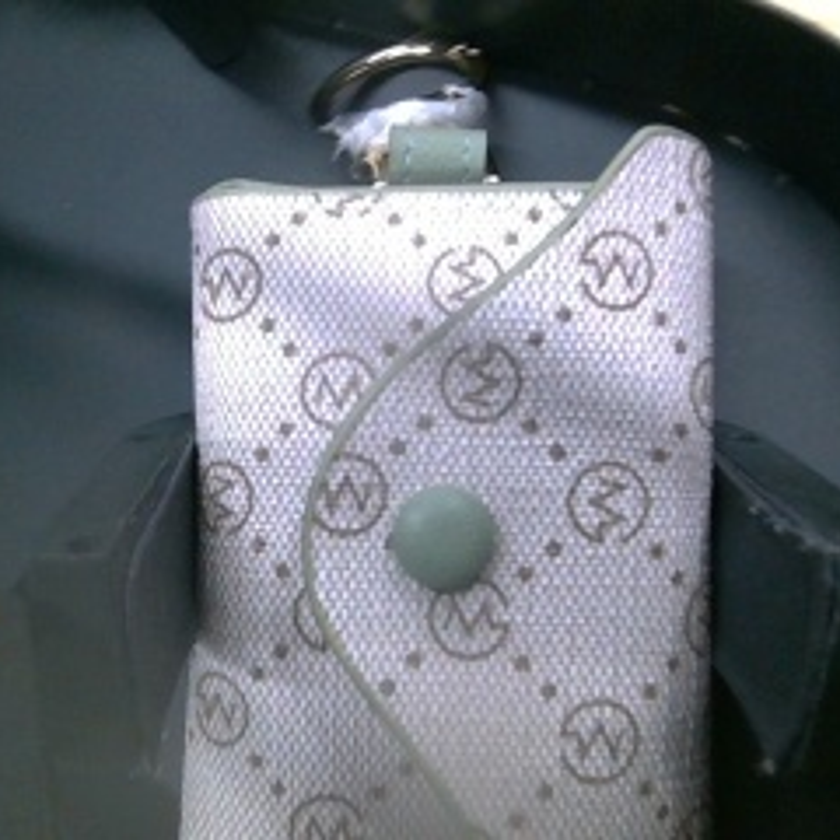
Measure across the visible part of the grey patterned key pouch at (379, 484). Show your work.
True size ~ 5.4 cm
Opposite edges: (201, 484), (708, 484)
Apparent size = 708 - 201 = 507 px
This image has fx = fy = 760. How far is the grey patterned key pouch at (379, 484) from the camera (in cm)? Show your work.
Depth = focal length * true size / apparent size = 760 * 5.4 / 507 = 8.1 cm
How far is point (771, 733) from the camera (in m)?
0.071
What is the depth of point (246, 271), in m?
0.082
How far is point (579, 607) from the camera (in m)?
0.078
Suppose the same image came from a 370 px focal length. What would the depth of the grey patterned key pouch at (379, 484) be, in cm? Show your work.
Depth = focal length * true size / apparent size = 370 * 5.4 / 507 = 3.9 cm
